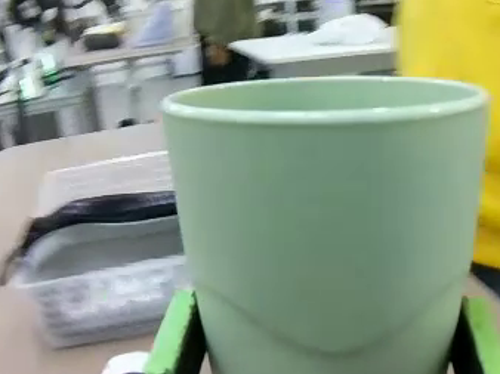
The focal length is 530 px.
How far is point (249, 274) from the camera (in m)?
0.102
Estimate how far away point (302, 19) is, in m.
5.344
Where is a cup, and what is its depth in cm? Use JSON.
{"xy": [326, 255], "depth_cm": 9.6}
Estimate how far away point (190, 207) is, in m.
0.107
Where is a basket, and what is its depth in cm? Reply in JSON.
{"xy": [105, 291], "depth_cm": 41.3}
